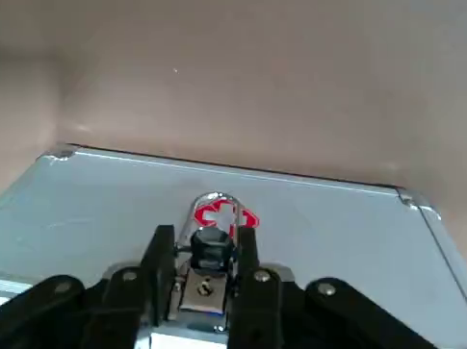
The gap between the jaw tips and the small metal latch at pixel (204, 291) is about 2.3 centimeters.
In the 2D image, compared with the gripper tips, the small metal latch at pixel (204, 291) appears lower.
